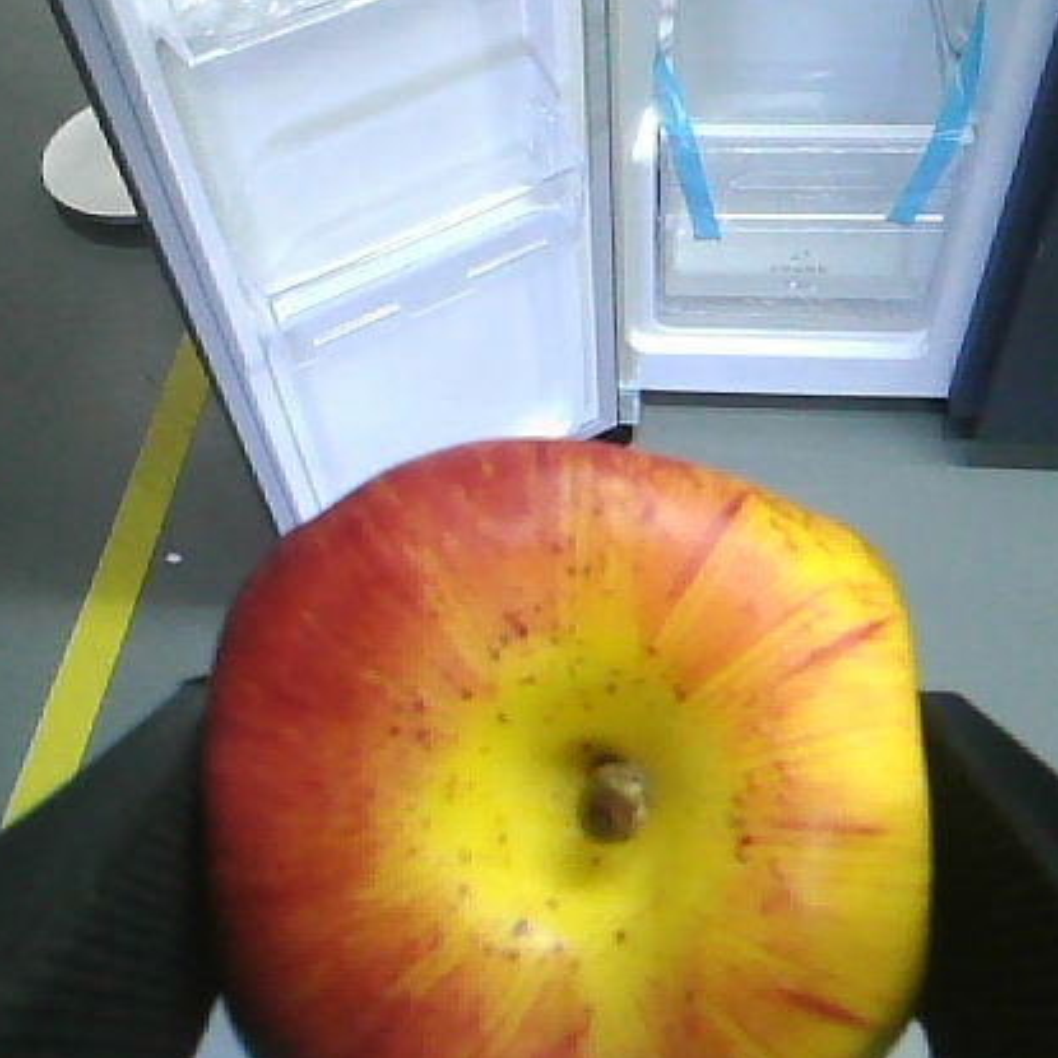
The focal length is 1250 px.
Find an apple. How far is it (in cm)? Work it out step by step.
Position in the image: (569, 796)
Endpoints: (205, 777), (924, 777)
Span in pixels = 924 - 205 = 719 px
True span ≈ 5.6 cm
Depth = focal length * true span / span in pixels = 1250 * 5.6 / 719 = 9.7 cm
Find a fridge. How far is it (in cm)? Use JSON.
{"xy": [490, 164], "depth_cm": 100.4}
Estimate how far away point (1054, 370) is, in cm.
124.9
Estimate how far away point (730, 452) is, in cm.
140.5
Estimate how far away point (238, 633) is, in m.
0.106
